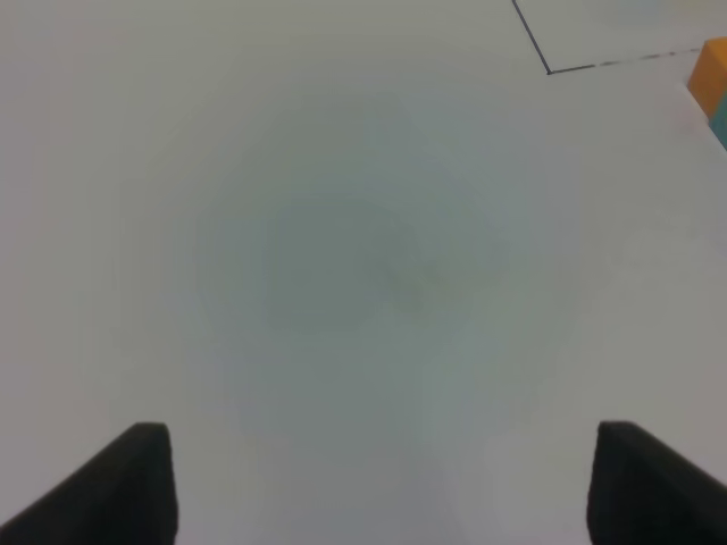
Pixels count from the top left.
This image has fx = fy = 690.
(1) Tell me the distance from the camera to the orange cube. Answer in cm. Round it. Number only.
Solution: 46
(2) Checking: how far is the spot at pixel (233, 285) from my camera right now? Answer in cm. Round it. Number only.
Solution: 42
(3) Tell me how far it is between the spot at pixel (508, 59) and the spot at pixel (696, 27). Answer in cm. Round it. Number only.
Solution: 15
